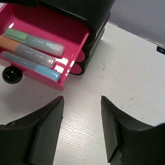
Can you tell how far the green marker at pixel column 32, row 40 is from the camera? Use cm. About 26.2 cm from the camera.
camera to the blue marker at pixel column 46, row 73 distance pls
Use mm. It's roughly 237 mm from the lens.
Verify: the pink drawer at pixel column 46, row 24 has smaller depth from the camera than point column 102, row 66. yes
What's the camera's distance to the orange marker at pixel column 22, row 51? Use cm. Its depth is about 25.2 cm.
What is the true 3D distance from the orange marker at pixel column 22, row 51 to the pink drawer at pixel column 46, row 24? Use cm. Just about 7.9 cm.
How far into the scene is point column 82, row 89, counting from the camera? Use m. Depth: 0.379 m.
